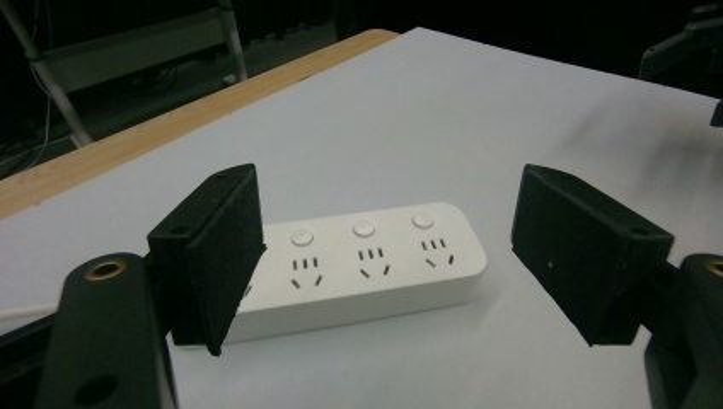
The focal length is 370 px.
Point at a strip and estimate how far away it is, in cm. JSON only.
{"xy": [358, 266], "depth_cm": 23.4}
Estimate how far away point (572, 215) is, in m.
0.086
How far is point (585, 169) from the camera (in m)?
0.355
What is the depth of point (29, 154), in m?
1.496
